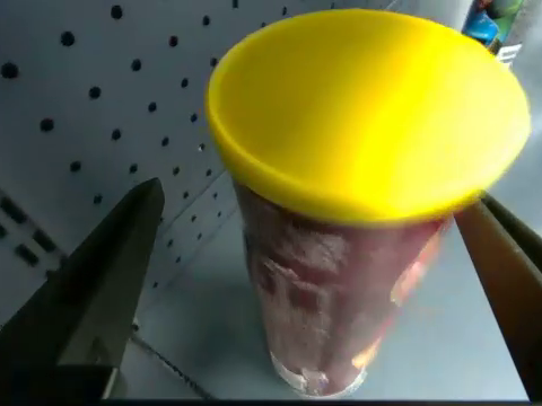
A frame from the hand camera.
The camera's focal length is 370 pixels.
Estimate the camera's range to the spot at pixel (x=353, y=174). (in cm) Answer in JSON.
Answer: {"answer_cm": 7.7}
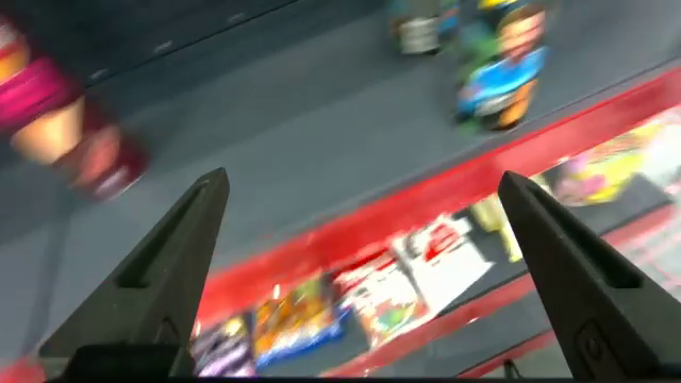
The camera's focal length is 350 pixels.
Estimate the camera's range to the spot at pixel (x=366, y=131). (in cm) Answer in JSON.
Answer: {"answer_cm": 34.2}
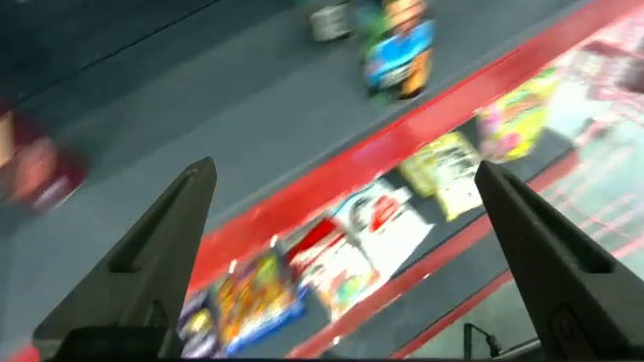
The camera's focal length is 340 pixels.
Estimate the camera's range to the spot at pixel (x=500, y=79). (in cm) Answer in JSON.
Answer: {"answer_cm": 34.6}
